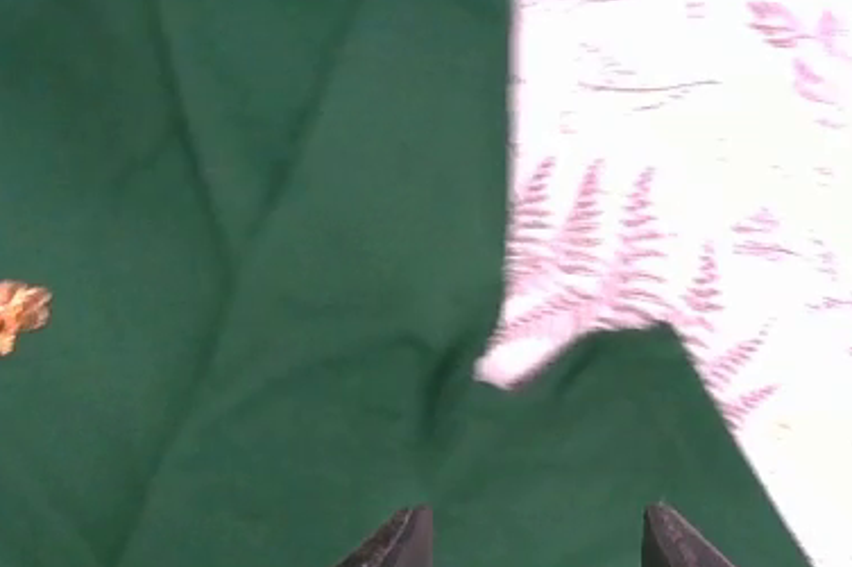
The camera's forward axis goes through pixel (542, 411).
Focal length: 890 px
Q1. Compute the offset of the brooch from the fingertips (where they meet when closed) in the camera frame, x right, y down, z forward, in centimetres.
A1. (-18.9, -5.3, 16.6)

